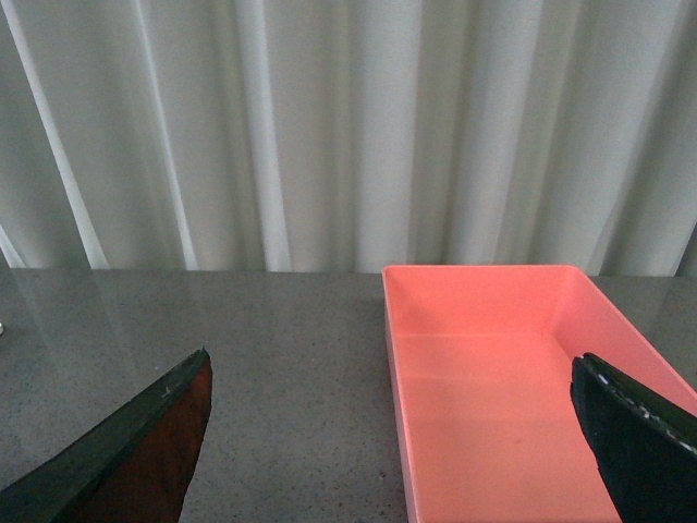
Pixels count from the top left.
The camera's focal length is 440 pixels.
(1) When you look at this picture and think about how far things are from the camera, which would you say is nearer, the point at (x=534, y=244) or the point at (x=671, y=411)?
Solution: The point at (x=671, y=411).
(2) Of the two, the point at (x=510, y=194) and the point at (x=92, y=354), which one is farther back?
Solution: The point at (x=510, y=194).
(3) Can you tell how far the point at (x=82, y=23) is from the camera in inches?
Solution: 21.7 inches.
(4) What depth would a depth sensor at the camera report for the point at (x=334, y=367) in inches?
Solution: 20.3 inches.
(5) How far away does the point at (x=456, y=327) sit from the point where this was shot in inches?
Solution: 22.3 inches.
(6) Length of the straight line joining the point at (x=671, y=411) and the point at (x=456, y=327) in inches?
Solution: 19.6 inches.
